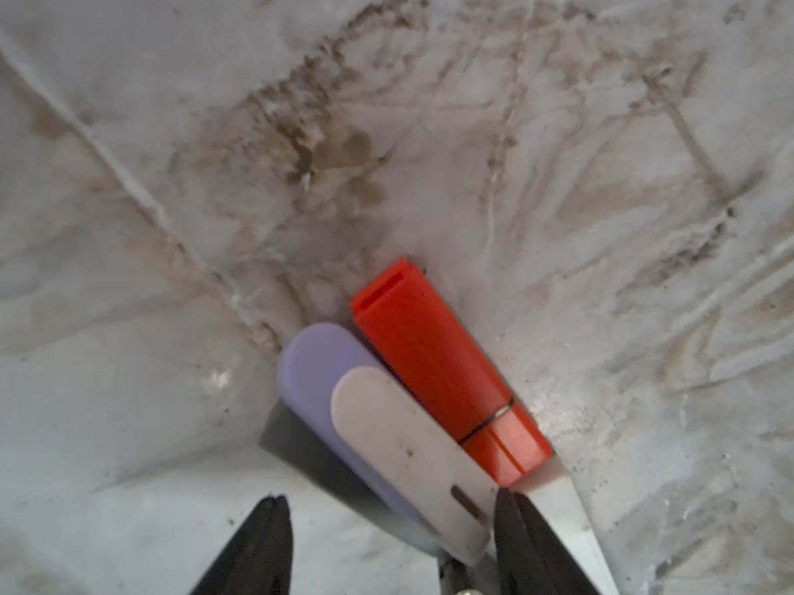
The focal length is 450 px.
left/right + up/down from the tool axis to the orange-red flash drive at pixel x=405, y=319
Options: 0.1 inches to the right / 1.4 inches down | 0.1 inches to the right / 1.4 inches up
0.1 inches to the right / 1.4 inches up

Where along the depth axis is the orange-red flash drive, counting from the camera?
Options: 3.7 inches | 15.7 inches | 32.3 inches | 7.6 inches
3.7 inches

